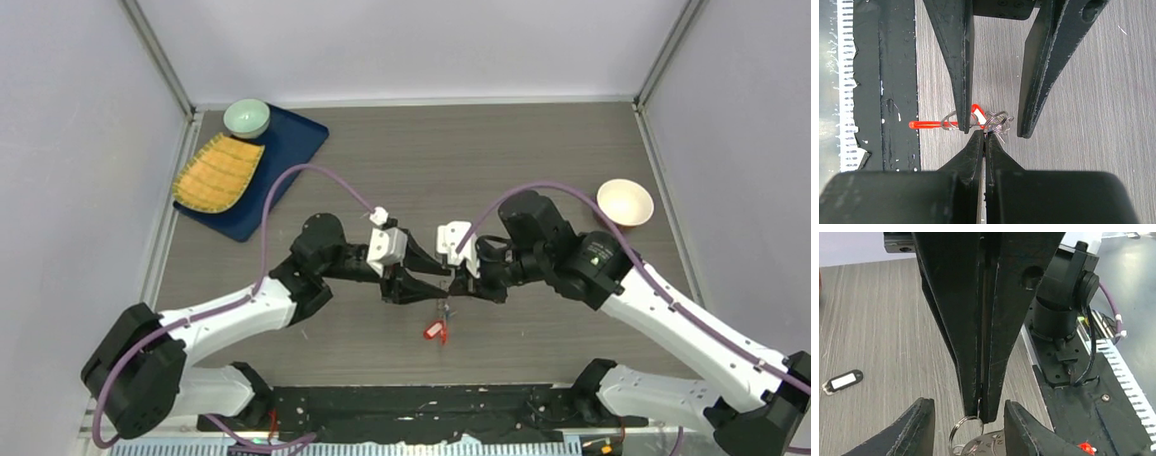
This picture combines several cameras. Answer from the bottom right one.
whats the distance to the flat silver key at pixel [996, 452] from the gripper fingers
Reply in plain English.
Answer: It's 2 in.
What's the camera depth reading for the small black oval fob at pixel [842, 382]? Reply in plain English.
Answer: Estimated at 17 in.
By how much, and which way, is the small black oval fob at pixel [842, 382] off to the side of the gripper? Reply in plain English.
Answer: From here, 7 in left.
